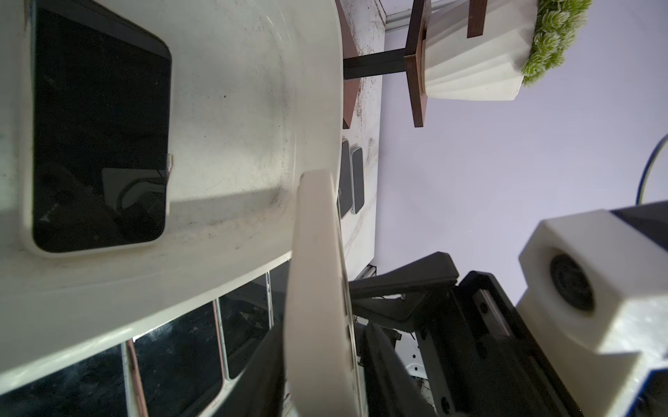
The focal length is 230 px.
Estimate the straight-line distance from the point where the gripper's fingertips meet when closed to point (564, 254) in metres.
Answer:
0.09

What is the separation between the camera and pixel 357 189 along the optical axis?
0.60m

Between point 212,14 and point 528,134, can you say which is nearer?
point 212,14

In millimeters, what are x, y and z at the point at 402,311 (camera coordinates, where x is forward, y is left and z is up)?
(183, -58, -77)

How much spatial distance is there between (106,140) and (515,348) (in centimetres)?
27.7

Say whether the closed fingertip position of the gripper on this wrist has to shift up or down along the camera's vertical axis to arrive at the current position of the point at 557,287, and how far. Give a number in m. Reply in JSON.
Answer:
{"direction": "up", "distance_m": 0.020}

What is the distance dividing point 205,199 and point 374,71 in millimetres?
356

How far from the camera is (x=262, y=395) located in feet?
0.21

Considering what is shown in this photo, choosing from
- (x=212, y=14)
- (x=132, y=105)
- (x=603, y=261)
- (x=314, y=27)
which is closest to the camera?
(x=603, y=261)

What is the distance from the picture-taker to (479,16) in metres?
0.25

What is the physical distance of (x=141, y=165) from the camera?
0.18m

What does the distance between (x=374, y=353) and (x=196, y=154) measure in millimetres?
224

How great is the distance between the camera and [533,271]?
0.335 feet

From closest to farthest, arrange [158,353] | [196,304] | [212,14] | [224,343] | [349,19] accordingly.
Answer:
[196,304]
[158,353]
[212,14]
[224,343]
[349,19]

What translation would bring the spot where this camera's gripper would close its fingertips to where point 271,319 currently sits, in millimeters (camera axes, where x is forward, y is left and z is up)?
(238, 81, -101)

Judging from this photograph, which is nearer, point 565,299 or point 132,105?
point 565,299

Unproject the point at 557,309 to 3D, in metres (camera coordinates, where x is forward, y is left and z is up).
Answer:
(0.093, -0.090, -0.039)

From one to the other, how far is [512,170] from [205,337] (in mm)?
754

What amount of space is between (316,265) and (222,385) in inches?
11.45

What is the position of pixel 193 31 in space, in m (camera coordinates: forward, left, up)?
(0.215, 0.123, 0.149)

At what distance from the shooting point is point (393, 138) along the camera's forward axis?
752 mm

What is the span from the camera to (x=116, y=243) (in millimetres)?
172

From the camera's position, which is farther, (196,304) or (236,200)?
(236,200)

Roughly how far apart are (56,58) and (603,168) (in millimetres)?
891

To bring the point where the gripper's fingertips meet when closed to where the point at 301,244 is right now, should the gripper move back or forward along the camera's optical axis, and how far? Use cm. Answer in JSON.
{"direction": "back", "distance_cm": 2.3}

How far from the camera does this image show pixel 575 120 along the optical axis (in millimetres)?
552

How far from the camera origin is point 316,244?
0.07 meters
